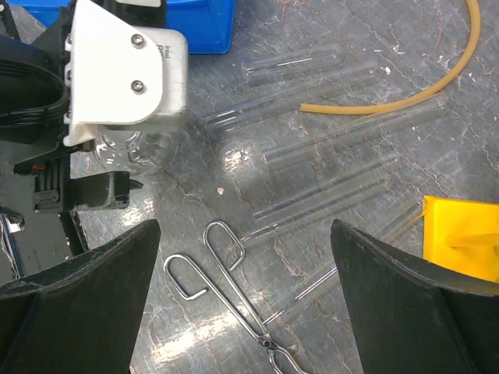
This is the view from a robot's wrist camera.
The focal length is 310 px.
Given that the tan rubber tube located at (326,109) won't move, must the blue bin located at (205,21) go left or right to reach it?
[A] right
[B] left
Answer: A
quick one: in the image, would the tan rubber tube located at (326,109) go down or up to get to the blue bin located at (205,21)?
[A] up
[B] down
Answer: A
